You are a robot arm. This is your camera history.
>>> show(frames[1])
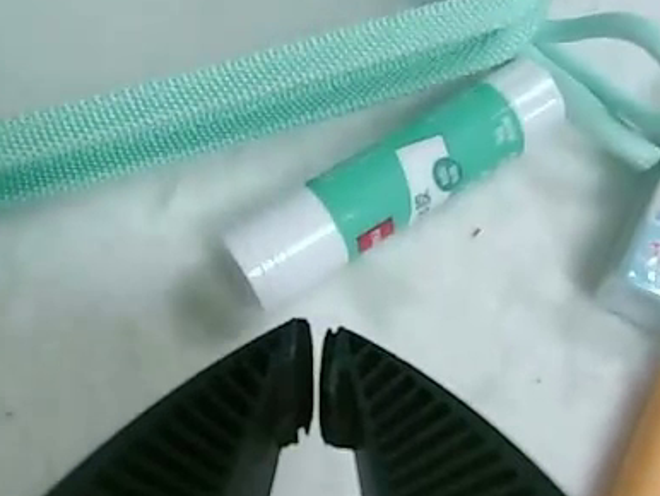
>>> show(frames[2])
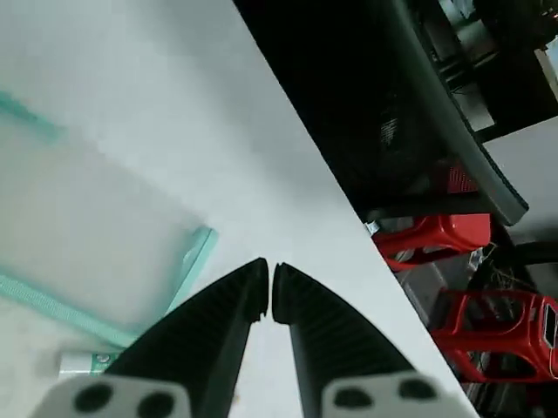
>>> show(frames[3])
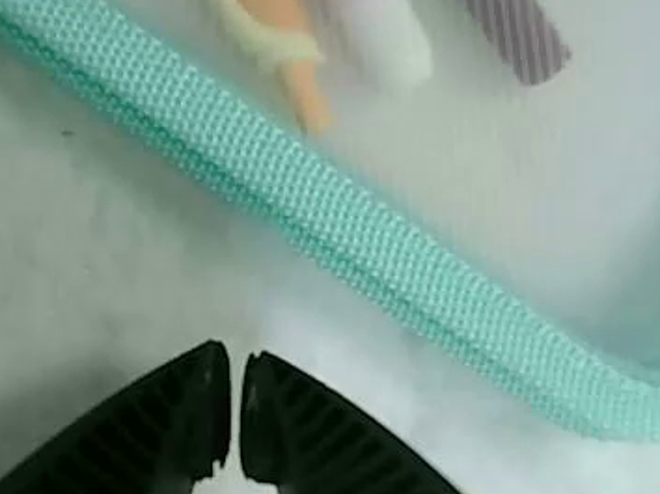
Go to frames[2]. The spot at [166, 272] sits 361 mm from the camera.
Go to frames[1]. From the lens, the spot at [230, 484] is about 97 mm away.
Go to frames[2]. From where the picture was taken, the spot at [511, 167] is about 1712 mm away.
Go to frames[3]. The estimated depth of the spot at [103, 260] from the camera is 140 mm.
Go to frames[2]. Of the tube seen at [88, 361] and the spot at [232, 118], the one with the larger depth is the spot at [232, 118].
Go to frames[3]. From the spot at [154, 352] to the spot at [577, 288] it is 77 mm.
